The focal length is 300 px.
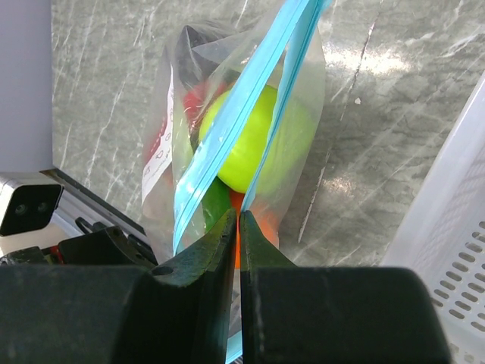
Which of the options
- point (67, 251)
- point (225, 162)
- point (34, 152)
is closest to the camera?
point (225, 162)

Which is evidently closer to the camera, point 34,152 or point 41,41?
point 41,41

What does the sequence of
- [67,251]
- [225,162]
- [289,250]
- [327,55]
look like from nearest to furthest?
[225,162]
[67,251]
[327,55]
[289,250]

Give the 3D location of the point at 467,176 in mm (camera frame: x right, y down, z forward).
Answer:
(110, -2, 148)

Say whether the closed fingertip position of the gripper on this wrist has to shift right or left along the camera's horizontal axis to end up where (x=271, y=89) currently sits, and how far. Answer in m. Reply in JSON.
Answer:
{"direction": "right", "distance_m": 0.020}

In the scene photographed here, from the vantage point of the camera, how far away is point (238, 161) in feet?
0.61

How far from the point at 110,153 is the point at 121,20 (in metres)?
0.19

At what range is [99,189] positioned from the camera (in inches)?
19.58

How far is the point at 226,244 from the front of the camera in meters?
0.10

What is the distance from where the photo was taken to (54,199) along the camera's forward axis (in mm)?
245

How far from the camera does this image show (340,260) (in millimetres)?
289

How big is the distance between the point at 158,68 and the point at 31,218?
225 millimetres

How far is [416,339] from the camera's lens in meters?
0.03

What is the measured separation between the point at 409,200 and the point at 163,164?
0.657 feet

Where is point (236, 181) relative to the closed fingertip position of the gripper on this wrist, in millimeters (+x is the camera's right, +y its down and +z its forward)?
(-2, -18, 46)

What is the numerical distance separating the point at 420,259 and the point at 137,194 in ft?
1.25

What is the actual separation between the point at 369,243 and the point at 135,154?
1.083 feet

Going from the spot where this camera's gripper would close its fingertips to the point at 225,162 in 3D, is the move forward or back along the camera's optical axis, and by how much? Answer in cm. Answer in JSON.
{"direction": "forward", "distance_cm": 4.0}

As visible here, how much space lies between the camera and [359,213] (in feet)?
0.89

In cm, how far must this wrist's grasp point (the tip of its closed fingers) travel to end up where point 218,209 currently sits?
5.0

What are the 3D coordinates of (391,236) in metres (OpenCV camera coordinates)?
(0.125, 0.049, 0.259)

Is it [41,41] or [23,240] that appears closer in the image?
[23,240]

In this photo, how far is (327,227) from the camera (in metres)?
0.29

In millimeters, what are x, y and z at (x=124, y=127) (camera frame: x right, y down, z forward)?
(-180, -76, 431)

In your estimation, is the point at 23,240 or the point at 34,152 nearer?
the point at 23,240

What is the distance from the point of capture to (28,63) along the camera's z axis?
50.0 cm

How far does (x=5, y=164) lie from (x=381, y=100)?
617 mm
